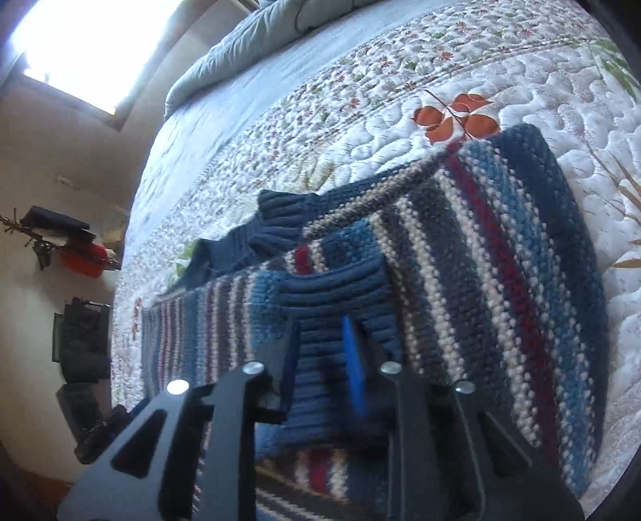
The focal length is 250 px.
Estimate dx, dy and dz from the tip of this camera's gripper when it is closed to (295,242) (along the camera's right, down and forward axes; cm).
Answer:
(-2.0, -5.1, 4.3)

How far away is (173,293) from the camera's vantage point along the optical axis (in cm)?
27.1

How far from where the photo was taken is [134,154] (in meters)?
1.559

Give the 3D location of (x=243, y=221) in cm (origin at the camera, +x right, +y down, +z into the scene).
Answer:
(-8.2, -4.4, 24.6)

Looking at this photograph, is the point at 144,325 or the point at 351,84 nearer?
the point at 351,84

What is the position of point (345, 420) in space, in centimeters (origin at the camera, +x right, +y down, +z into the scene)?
(1.1, 7.2, 9.6)

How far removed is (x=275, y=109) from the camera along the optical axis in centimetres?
29.6

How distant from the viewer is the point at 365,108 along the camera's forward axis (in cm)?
18.1

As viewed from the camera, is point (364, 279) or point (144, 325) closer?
point (364, 279)

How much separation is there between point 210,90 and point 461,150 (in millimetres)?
939

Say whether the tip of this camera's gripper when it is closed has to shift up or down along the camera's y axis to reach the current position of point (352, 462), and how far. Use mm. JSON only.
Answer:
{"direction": "down", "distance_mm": 58}

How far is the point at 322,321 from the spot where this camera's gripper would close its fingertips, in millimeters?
8

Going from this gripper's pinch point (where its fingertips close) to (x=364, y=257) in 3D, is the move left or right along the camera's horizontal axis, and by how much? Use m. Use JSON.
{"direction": "right", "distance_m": 0.021}

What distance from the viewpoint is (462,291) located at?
0.088 m

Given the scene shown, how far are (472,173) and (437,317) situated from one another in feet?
0.213

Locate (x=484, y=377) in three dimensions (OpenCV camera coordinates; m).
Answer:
(0.061, 0.043, 0.071)

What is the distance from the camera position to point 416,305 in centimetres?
10.3

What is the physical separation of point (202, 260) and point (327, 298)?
0.195 m

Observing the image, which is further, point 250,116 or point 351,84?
point 250,116

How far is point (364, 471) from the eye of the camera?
0.082 m

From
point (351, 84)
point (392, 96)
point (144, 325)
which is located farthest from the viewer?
point (144, 325)

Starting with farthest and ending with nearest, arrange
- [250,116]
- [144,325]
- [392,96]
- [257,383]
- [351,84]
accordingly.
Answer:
[250,116]
[144,325]
[351,84]
[392,96]
[257,383]

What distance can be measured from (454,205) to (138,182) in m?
2.681

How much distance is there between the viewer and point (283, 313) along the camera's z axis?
0.450ft

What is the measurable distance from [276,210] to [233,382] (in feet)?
0.479

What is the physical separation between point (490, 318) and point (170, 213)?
0.576 meters

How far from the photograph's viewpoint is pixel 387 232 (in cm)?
12.4
